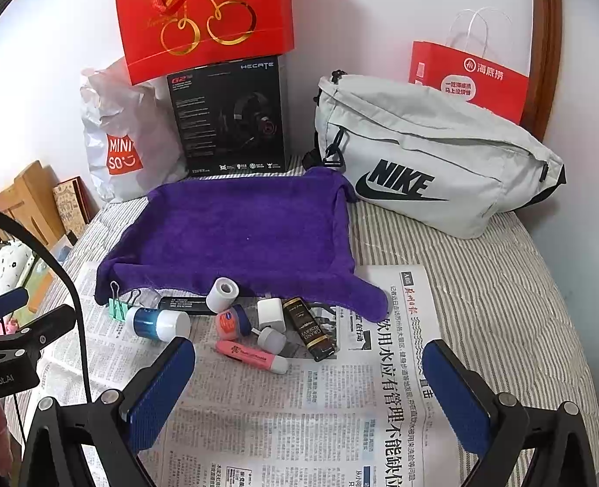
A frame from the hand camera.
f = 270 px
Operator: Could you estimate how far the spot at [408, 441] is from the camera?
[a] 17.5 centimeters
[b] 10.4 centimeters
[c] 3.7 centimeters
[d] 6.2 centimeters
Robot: [a]
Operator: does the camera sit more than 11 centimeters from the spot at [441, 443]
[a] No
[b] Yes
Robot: [b]
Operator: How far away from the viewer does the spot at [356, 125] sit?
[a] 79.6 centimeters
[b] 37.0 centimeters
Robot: [b]
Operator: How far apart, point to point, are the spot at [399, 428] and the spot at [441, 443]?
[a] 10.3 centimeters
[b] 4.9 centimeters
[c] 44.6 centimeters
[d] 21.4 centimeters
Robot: [b]
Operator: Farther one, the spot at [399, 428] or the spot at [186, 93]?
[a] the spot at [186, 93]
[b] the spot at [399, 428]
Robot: [a]
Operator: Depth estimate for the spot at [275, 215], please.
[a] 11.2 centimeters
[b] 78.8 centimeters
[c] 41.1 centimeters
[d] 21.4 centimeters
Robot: [c]
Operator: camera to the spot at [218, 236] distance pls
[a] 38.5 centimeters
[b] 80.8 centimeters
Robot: [a]
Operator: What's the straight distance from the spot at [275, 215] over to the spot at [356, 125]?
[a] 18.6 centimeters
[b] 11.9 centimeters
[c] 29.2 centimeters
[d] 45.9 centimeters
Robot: [a]
